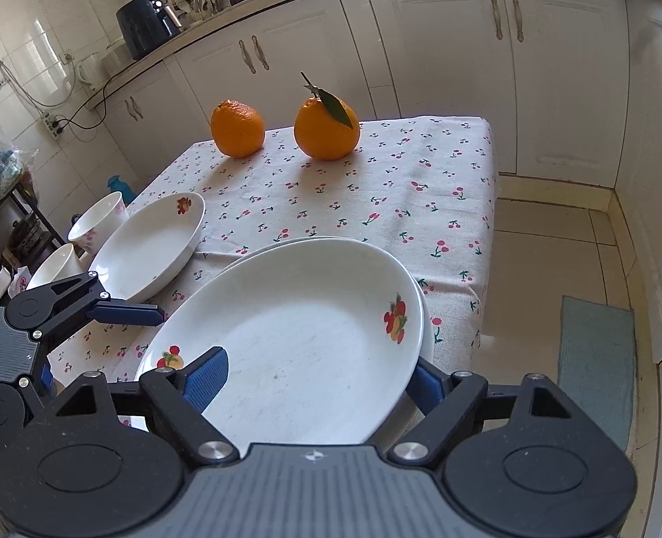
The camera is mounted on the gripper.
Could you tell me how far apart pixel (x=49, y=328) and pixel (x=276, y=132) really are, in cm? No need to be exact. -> I get 45 centimeters.
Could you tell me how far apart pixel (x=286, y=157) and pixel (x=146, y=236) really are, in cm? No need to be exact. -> I get 22 centimeters.
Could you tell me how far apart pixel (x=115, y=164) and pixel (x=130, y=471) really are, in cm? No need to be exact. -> I get 213 centimeters.
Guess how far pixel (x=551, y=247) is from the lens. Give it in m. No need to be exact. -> 0.84 meters, roughly.
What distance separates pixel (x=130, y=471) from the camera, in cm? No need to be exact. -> About 4 centimeters.
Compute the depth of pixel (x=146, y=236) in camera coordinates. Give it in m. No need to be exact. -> 0.38 meters, roughly.
